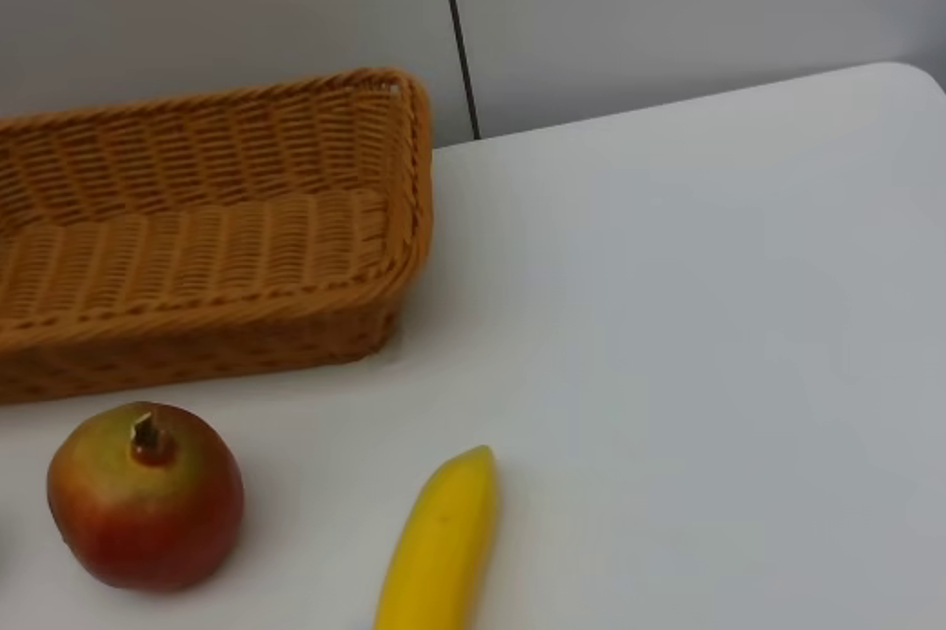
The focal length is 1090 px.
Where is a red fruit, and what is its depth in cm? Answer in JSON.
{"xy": [146, 498], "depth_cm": 41.1}
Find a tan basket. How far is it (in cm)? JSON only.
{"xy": [235, 231], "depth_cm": 62.1}
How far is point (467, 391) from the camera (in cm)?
51.7
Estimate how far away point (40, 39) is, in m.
0.602
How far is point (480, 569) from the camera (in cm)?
43.8
